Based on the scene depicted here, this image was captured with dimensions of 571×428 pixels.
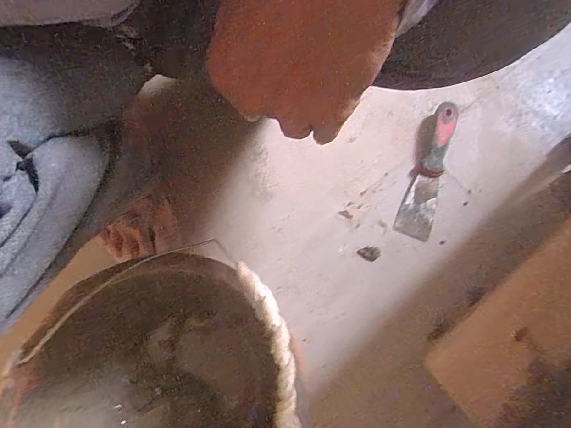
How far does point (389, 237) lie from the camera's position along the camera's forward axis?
494mm

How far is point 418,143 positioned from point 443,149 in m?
0.035

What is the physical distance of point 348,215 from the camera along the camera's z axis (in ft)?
1.643

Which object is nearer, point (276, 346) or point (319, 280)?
point (276, 346)

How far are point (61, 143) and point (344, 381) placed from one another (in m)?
0.398

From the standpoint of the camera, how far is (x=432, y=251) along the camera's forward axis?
0.489m

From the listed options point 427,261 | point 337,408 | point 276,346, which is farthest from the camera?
point 427,261

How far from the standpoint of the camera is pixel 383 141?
0.521 metres

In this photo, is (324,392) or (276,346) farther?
(324,392)

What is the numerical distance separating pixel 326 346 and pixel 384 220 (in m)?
0.188

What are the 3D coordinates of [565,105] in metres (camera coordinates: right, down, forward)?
(0.431, -0.167, 0.548)

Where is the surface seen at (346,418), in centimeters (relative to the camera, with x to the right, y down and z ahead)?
(7.5, 24.9, 43.3)

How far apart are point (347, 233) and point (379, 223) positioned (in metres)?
0.048

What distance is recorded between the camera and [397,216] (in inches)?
19.66

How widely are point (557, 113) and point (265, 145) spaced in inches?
17.66

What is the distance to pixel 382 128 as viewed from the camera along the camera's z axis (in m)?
0.526

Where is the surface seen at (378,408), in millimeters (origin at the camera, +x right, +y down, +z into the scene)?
(112, 232, 425)

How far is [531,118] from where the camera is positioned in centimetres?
55.6

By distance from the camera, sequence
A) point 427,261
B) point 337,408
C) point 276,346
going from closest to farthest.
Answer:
point 276,346 → point 337,408 → point 427,261

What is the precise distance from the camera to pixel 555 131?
54.3 cm

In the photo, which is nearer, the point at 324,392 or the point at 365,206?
the point at 324,392

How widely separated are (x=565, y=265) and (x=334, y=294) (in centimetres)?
33.1

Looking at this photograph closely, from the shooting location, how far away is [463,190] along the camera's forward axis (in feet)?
1.684
